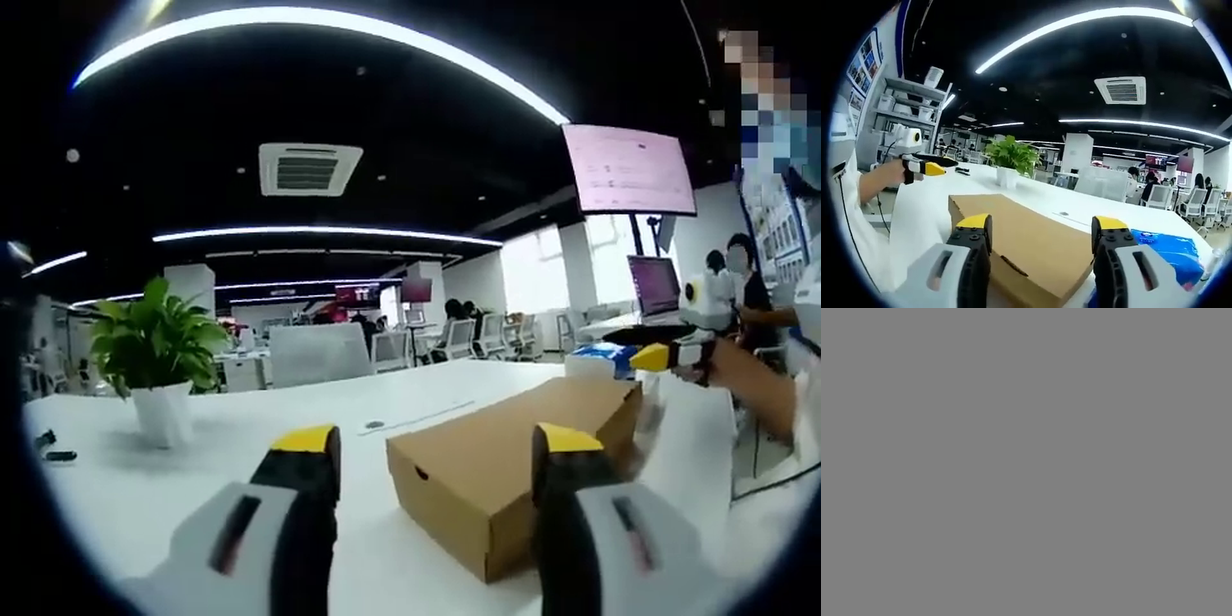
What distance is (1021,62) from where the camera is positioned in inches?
82.17

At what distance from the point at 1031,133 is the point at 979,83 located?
286.8cm

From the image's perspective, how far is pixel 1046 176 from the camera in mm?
5193

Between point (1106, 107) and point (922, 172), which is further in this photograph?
point (1106, 107)

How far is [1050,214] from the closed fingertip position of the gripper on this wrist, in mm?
427

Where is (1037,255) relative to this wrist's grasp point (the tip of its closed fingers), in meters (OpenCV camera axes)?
(-0.012, 0.062, 0.002)

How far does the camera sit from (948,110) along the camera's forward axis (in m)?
4.30

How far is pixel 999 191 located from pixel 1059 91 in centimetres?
277.0

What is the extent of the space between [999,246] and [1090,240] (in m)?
0.14

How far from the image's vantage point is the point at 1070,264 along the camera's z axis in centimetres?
11.5

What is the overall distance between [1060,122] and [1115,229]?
15.466 feet

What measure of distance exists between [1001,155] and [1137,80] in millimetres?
2327

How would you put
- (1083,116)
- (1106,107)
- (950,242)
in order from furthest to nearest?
(1083,116), (1106,107), (950,242)

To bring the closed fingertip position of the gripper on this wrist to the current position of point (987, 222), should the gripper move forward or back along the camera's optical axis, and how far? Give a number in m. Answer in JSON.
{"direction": "back", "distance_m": 0.034}

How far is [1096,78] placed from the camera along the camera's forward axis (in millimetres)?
2009

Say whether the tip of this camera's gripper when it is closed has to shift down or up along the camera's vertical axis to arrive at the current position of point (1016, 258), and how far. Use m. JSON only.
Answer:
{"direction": "down", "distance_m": 0.057}

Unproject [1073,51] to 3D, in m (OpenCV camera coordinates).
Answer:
(0.549, -1.626, 1.582)

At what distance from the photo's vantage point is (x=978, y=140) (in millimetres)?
5127

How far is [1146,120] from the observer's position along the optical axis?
8.629 feet

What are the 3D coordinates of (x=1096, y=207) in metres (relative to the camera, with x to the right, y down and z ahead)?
(0.344, 0.295, 0.696)

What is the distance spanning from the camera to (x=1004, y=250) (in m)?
0.13

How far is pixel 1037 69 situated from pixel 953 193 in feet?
8.43

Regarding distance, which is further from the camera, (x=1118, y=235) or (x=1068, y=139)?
(x=1068, y=139)

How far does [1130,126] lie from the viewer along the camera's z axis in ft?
12.10

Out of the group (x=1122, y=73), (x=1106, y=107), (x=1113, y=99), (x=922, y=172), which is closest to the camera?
(x=922, y=172)

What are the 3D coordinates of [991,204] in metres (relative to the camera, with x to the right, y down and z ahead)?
(-0.099, 0.103, 0.265)

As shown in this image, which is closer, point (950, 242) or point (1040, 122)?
point (950, 242)
